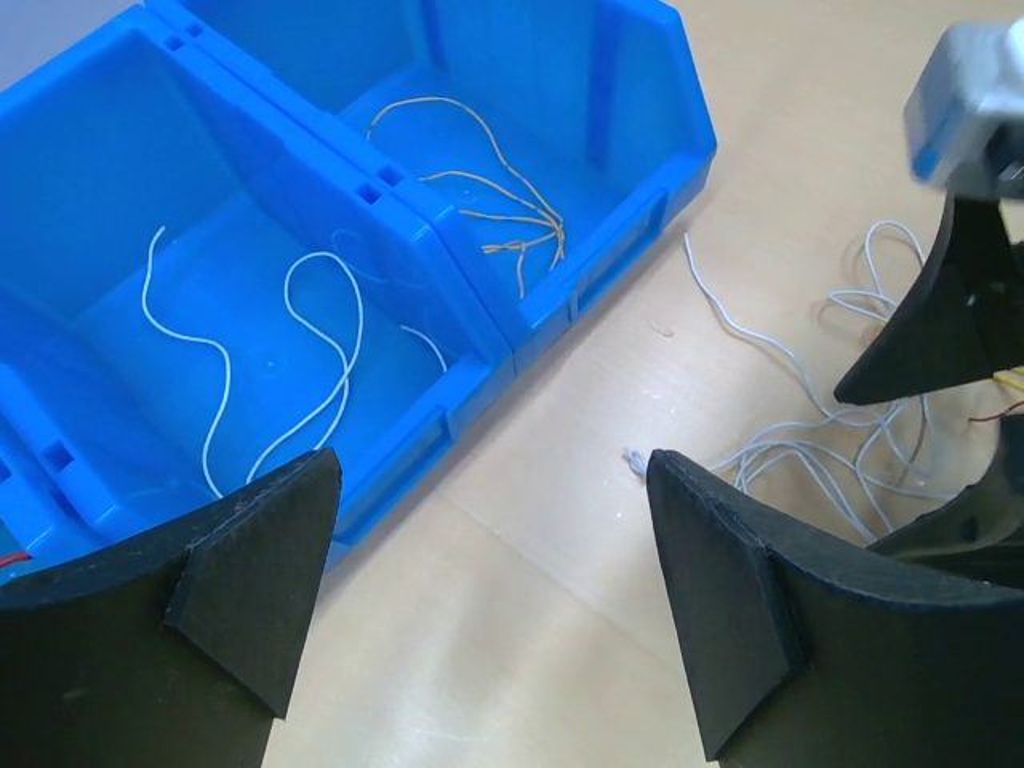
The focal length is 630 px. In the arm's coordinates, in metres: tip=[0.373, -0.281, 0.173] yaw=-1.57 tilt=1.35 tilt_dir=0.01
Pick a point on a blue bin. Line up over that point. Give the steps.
Blue bin: at (584, 87)
Where the gripper would land: (533, 577)
Offset right in the image ~ 0.037 m
Offset up in the image ~ 0.241 m
Image right, in the arm's axes = (cos(yaw), sin(yaw)) = (cos(-1.57), sin(-1.57)) = (0.001, -1.000)
Image up, in the arm's axes = (-sin(yaw), cos(yaw)) = (1.000, 0.001)
Move = offset right * image right + offset up * image up = 0.037 * (0.001, -1.000) + 0.241 * (1.000, 0.001) = (0.241, -0.037) m
Target = tip + move = (0.373, -0.281) + (0.241, -0.037) = (0.614, -0.318) m
Length of the move = sqrt(0.241**2 + (-0.037)**2) = 0.244 m
Already lined up (within 0.02 m)? 0.244 >= 0.02, so no
